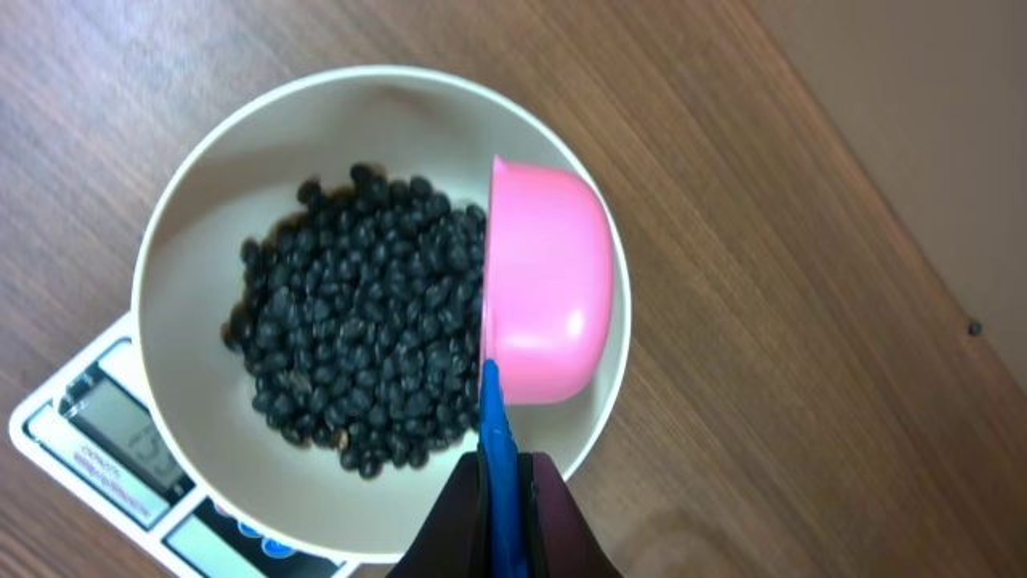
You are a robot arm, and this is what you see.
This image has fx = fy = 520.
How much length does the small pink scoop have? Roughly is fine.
6 centimetres
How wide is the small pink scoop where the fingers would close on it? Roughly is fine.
3 centimetres
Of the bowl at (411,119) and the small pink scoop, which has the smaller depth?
the small pink scoop
